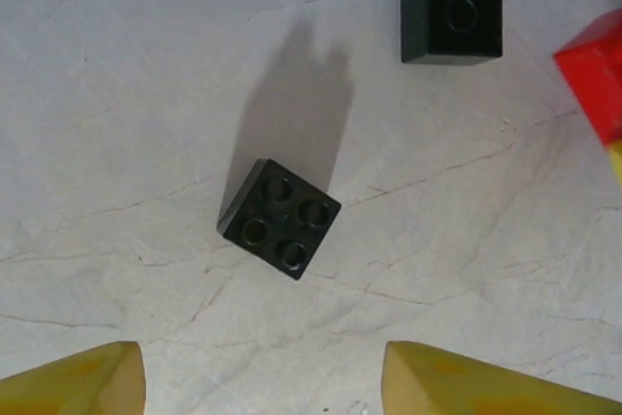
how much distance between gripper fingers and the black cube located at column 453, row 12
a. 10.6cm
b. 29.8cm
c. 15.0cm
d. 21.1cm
c

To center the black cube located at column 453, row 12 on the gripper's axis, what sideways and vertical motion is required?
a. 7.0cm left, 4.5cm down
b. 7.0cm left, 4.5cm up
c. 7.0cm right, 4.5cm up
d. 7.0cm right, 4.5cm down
c

